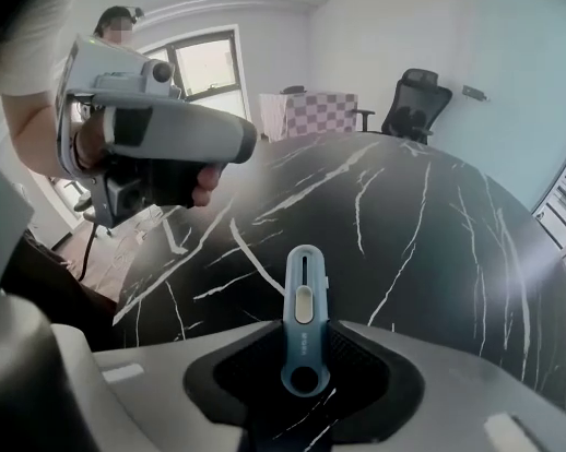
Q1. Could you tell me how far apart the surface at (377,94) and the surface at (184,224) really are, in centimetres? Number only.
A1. 215

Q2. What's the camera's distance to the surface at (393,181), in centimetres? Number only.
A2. 23

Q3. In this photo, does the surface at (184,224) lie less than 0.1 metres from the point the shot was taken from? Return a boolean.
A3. False

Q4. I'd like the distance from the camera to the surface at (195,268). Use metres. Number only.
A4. 0.16

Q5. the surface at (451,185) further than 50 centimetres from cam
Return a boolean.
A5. False

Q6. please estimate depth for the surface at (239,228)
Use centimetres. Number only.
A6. 19

